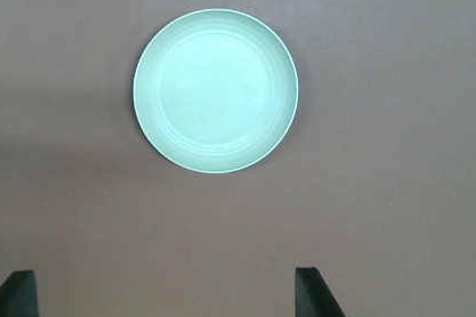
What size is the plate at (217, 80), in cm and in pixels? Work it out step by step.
True span ≈ 22.5 cm
Edge pixels: (215, 9), (215, 172)
Span in pixels = 172 - 9 = 163 px
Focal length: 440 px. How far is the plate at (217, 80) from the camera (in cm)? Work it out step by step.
Distance = focal length × true span / span in pixels = 440 × 22.5 / 163 = 60.7 cm
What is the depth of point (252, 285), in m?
0.67
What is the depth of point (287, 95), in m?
0.61
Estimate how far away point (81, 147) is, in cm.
62.7
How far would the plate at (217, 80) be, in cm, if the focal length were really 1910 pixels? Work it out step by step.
Distance = focal length × true span / span in pixels = 1910 × 22.5 / 163 = 263.7 cm
